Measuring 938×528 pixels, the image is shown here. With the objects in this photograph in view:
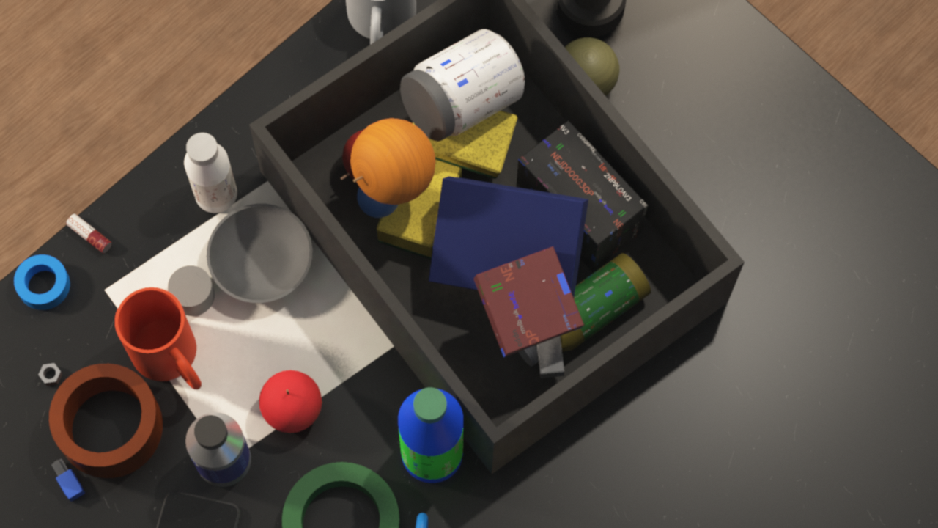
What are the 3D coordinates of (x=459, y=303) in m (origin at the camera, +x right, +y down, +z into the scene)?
(-0.010, 0.040, 1.963)

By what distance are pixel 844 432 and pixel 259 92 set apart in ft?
2.292

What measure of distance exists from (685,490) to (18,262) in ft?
4.417

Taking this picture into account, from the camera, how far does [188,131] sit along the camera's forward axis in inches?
79.86

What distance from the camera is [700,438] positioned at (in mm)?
1920

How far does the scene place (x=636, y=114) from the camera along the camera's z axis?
203.9 centimetres

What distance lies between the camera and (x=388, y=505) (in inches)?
73.64

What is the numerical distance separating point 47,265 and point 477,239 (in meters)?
0.438

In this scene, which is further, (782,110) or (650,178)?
(782,110)

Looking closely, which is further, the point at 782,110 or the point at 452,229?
the point at 782,110

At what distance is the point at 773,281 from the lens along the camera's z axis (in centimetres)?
197.7

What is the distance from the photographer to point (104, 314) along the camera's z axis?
1.959 metres

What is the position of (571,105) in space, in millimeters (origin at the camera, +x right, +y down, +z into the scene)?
(105, -162, 1983)

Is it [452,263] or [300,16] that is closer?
[452,263]

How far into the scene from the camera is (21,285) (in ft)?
6.395

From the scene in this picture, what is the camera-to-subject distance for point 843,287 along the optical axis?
197.5 cm

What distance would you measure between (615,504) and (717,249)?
10.59 inches
